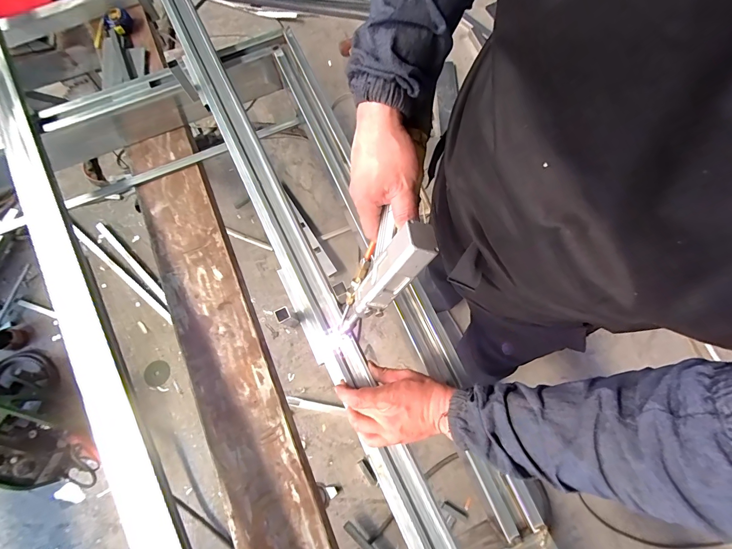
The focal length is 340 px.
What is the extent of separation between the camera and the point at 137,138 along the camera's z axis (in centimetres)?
79.4

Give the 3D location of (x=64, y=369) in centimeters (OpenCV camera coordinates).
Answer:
(-118.2, 37.0, 133.4)

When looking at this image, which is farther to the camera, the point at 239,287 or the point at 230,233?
the point at 230,233

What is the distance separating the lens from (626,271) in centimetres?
22.8

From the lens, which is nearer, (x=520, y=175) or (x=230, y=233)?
(x=520, y=175)

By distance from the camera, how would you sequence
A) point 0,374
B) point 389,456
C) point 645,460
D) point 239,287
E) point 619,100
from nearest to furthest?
1. point 619,100
2. point 645,460
3. point 389,456
4. point 239,287
5. point 0,374

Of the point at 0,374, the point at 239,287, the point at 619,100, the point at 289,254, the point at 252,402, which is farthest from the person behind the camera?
the point at 0,374

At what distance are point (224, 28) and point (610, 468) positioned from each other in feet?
7.56

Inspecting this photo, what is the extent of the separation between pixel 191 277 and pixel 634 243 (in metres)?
0.72

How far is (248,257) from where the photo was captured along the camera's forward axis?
1415mm

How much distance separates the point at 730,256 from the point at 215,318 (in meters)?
0.71

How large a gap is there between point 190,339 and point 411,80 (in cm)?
60.7

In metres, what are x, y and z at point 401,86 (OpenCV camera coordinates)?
(0.034, -0.184, 0.332)

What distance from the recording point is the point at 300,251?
576 mm

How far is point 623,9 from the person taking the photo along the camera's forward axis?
168 millimetres

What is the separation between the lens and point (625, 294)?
230 millimetres

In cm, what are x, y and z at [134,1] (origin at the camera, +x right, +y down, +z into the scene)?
(-63.0, -74.1, 92.5)

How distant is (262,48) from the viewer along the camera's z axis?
29.59 inches

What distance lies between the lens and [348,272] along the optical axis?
138.3 centimetres

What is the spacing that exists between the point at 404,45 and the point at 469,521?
4.267 ft

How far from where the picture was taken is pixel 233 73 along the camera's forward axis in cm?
74.4

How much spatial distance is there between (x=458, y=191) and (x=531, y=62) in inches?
5.50

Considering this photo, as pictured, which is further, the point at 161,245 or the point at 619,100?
the point at 161,245
